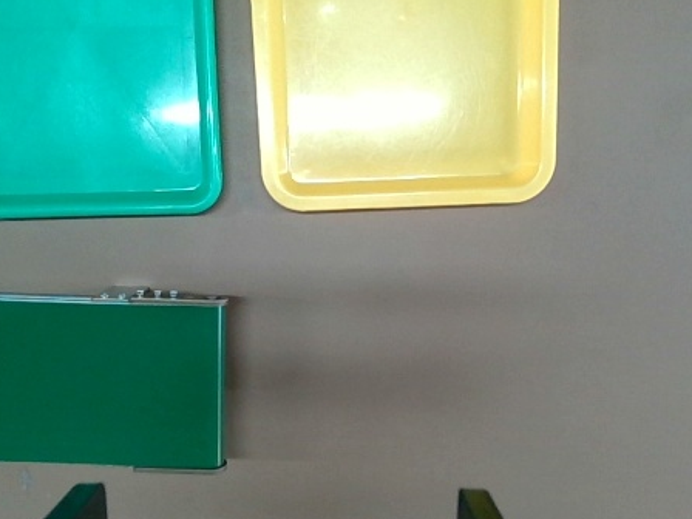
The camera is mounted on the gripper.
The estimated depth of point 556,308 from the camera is 58.9cm.
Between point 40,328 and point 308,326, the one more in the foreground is point 40,328.
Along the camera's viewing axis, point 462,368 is 59.3cm out.
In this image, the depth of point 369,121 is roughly 56.1cm.
